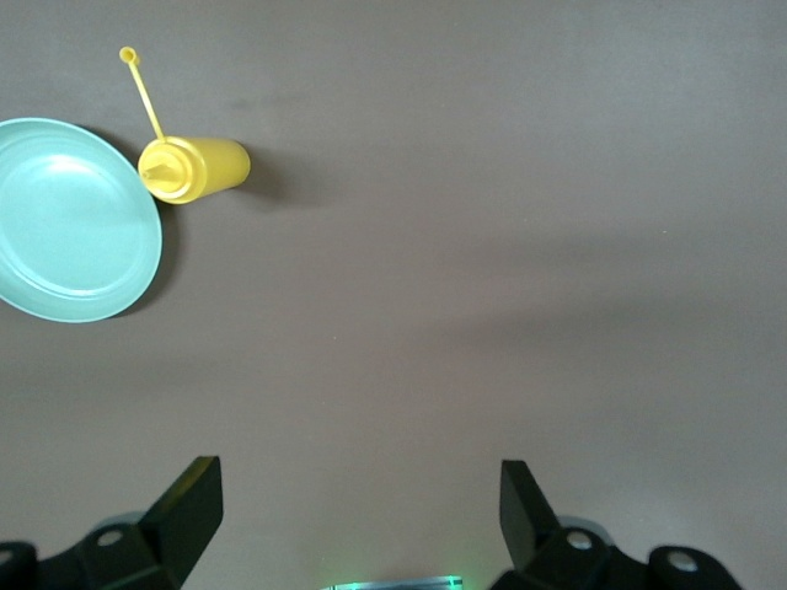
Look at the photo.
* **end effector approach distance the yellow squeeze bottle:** 0.184 m
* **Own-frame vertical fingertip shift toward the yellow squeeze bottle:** Up
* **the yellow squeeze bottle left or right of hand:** Left
